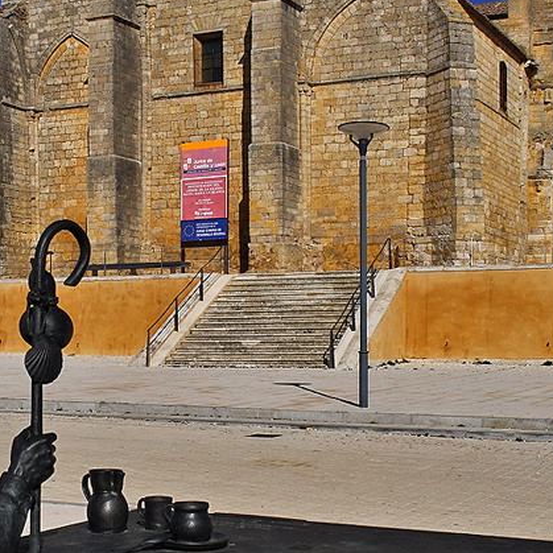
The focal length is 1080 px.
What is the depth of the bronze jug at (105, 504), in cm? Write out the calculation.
Edge pixels: (101, 468), (109, 533)
Real span: about 20.6 cm
Apparent span = sqrt((109 - 101)^2 + (533 - 468)^2) = 65 px
Depth = focal length * real span / apparent span = 1080 * 20.6 / 65 = 342.3 cm
